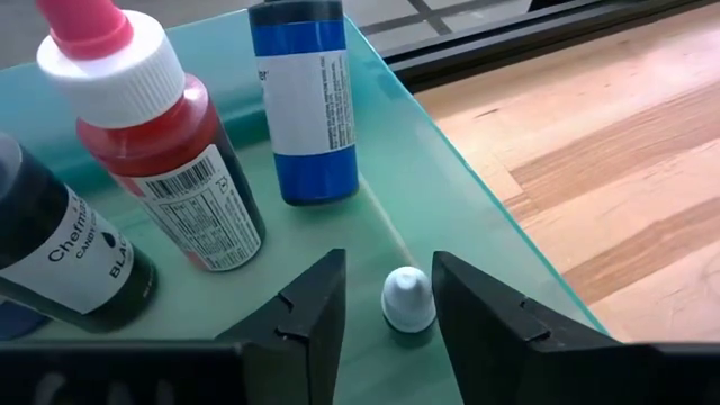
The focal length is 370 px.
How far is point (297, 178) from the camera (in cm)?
14.8
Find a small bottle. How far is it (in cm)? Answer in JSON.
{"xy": [151, 131], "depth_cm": 9.0}
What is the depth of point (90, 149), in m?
0.091
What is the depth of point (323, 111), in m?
0.136
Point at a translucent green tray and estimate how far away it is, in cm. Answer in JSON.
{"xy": [408, 200], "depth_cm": 17.2}
